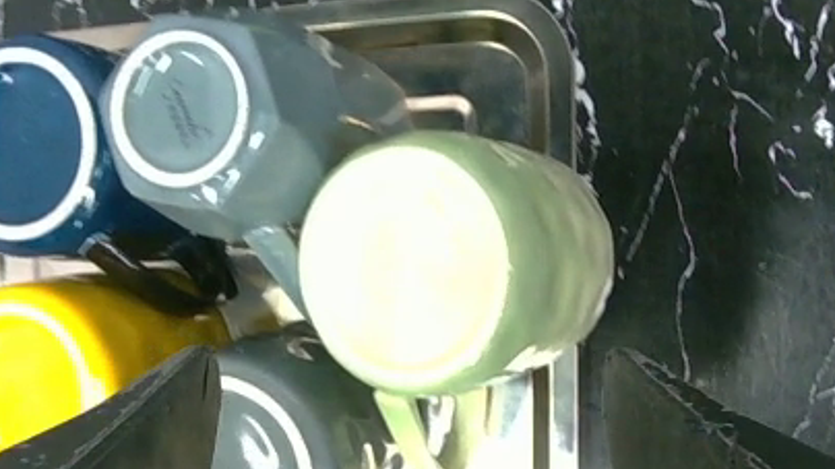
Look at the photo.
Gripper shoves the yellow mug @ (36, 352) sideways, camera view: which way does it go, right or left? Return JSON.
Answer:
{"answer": "left"}
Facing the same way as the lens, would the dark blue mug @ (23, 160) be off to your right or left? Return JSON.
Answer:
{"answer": "left"}
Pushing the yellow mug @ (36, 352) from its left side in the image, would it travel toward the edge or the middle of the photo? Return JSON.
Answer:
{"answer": "the middle"}
